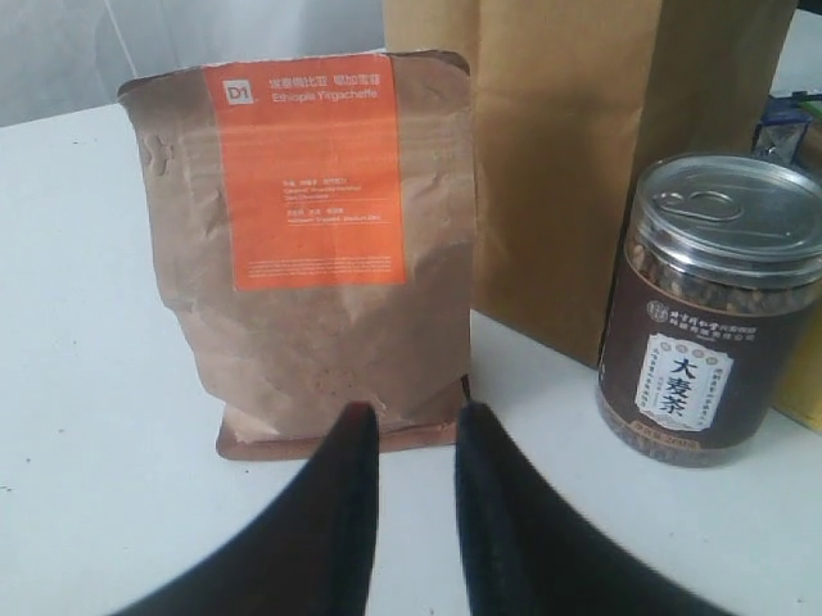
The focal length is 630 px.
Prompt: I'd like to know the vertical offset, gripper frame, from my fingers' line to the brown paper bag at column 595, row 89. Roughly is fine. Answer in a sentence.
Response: In the gripper's frame, the brown paper bag at column 595, row 89 sits relative to its pointing line, up or down, at 5 centimeters up.

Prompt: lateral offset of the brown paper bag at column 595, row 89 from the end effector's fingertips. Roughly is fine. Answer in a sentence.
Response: In the left-right direction, the brown paper bag at column 595, row 89 is displaced from the claw by 7 centimeters to the right.

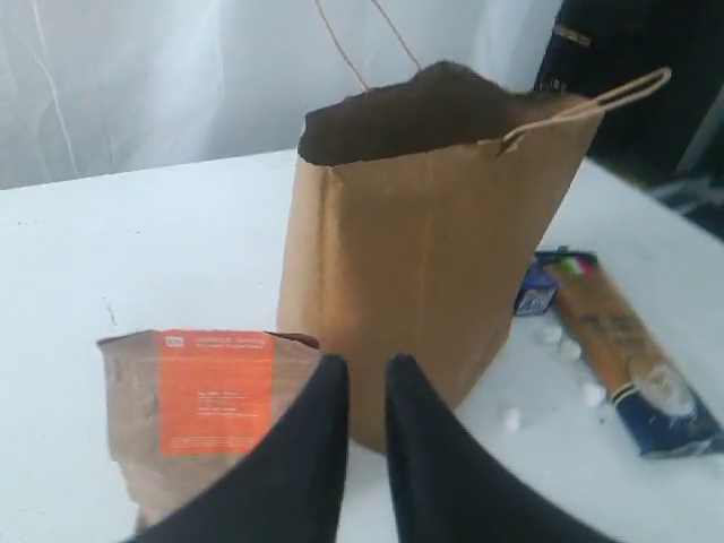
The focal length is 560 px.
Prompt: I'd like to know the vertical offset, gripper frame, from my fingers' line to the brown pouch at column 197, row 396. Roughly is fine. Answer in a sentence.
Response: In the gripper's frame, the brown pouch at column 197, row 396 sits relative to its pointing line, up or down, at 13 centimeters down.

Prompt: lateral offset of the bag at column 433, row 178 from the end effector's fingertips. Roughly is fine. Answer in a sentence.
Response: In the left-right direction, the bag at column 433, row 178 is displaced from the claw by 4 centimeters to the right.

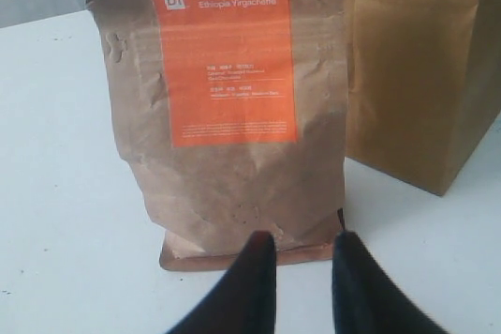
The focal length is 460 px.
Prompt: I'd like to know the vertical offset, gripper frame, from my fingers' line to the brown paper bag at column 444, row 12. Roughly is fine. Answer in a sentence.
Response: In the gripper's frame, the brown paper bag at column 444, row 12 sits relative to its pointing line, up or down, at 5 centimeters up.

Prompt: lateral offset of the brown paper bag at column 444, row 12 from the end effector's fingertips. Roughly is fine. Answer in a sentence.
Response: In the left-right direction, the brown paper bag at column 444, row 12 is displaced from the claw by 8 centimeters to the right.

